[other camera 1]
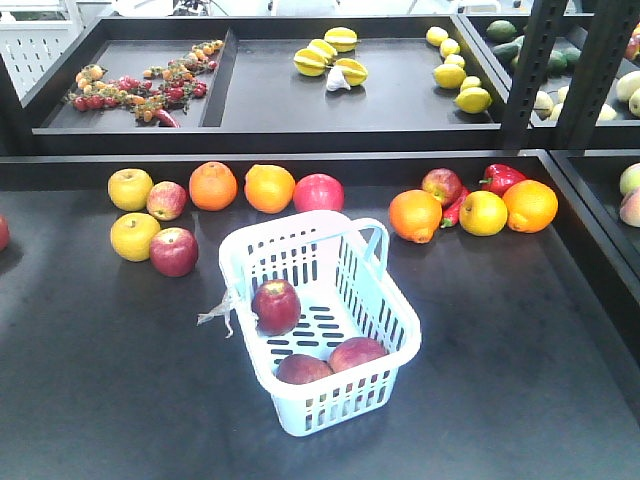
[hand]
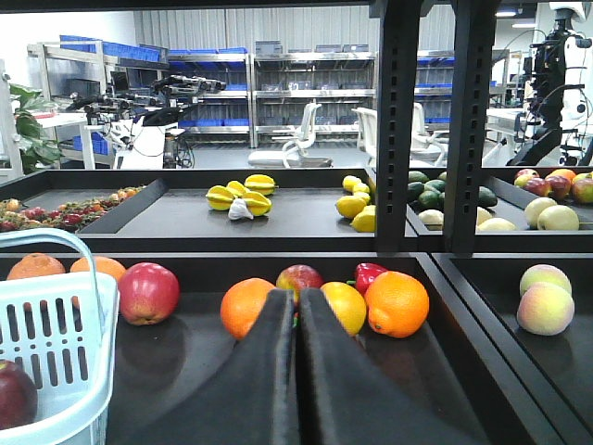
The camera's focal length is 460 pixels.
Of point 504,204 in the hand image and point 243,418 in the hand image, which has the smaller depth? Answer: Point 243,418 in the hand image
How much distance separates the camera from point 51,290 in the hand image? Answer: 524 mm
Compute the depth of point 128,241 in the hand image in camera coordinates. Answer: 927 mm
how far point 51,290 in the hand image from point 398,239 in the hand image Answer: 562 mm
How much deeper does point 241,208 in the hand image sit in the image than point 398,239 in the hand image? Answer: 401 mm
